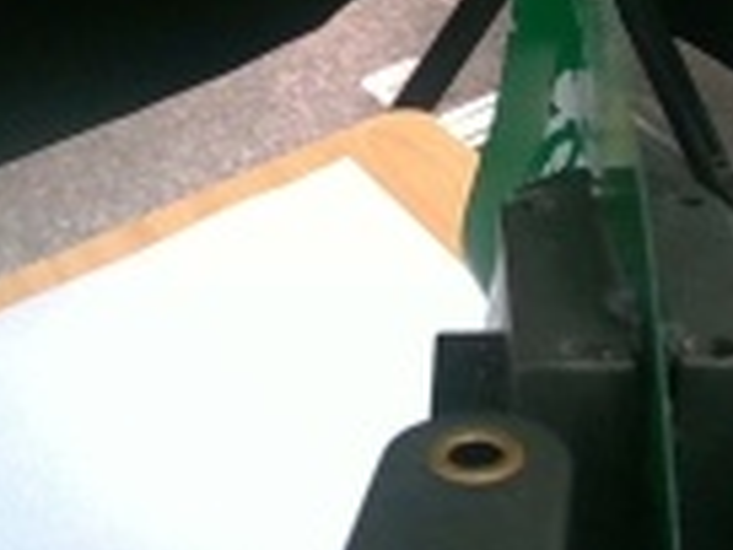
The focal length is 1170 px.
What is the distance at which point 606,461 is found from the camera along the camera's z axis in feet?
0.267

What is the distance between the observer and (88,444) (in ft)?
1.539

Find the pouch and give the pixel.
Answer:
(563, 94)

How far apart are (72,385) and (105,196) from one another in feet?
3.682

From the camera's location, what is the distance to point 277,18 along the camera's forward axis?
1.437 m

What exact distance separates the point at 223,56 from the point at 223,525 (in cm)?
106.1

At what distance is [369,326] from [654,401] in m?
0.423

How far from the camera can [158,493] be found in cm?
45.1

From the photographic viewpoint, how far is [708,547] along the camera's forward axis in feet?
0.263

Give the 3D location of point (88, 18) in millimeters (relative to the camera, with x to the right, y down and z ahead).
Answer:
(-291, -274, 1271)

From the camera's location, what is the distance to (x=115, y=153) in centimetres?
163.7

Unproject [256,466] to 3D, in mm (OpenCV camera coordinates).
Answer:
(-40, 72, 455)

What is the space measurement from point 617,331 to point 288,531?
14.36 inches

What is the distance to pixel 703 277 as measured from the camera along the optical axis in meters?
0.089

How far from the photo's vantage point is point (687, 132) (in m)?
1.462
